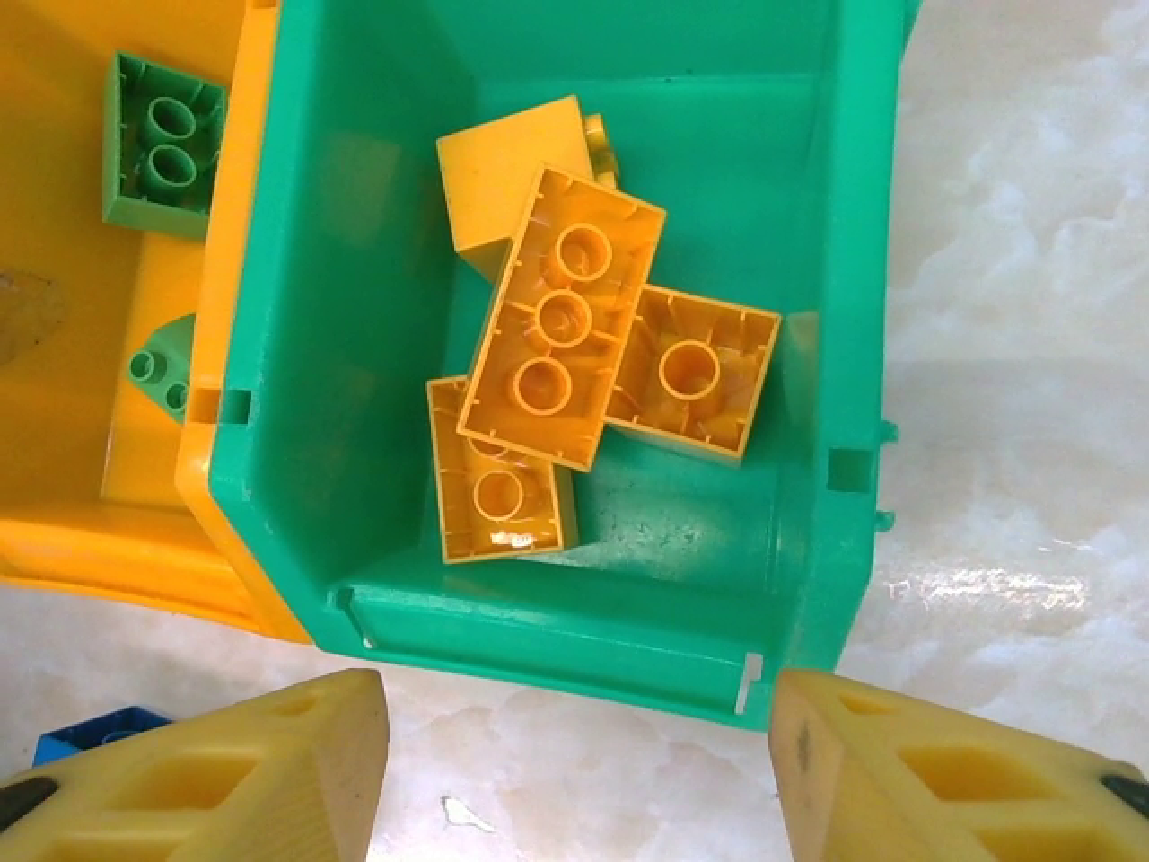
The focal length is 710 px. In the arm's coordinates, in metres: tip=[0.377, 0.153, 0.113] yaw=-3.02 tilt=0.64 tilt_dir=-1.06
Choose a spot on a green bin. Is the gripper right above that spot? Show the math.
Green bin: at (715, 575)
Going straight down, the gripper lands at: (652, 641)
Error right in the picture ≈ 0.010 m
Error up in the picture ≈ 0.011 m
Picture right, in the arm's axes = (cos(yaw), sin(yaw)) = (cos(-3.02), sin(-3.02)) = (-0.993, -0.121)
Picture up, in the arm's axes = (-sin(yaw), cos(yaw)) = (0.121, -0.993)
Move = error right · picture right + error up · picture up = 0.010 · (-0.993, -0.121) + 0.011 · (0.121, -0.993) = (-0.009, -0.012) m
Target = tip + move = (0.377, 0.153) + (-0.009, -0.012) = (0.368, 0.141) m
Distance to move = √((-0.009)² + (-0.012)²) = 0.015 m
Lined up (within 0.02 m)? 0.015 < 0.02, so yes
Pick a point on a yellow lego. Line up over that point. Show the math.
Yellow lego: at (695, 358)
Going straight down, the gripper lands at: (652, 641)
Error right in the picture ≈ 0.010 m
Error up in the picture ≈ 0.060 m
Picture right, in the arm's axes = (cos(yaw), sin(yaw)) = (cos(-3.02), sin(-3.02)) = (-0.993, -0.121)
Picture up, in the arm's axes = (-sin(yaw), cos(yaw)) = (0.121, -0.993)
Move = error right · picture right + error up · picture up = 0.010 · (-0.993, -0.121) + 0.060 · (0.121, -0.993) = (-0.003, -0.061) m
Target = tip + move = (0.377, 0.153) + (-0.003, -0.061) = (0.374, 0.092) m
Distance to move = √((-0.003)² + (-0.061)²) = 0.061 m
Lined up to begin with (within 0.02 m)? 0.061 ≥ 0.02, so no
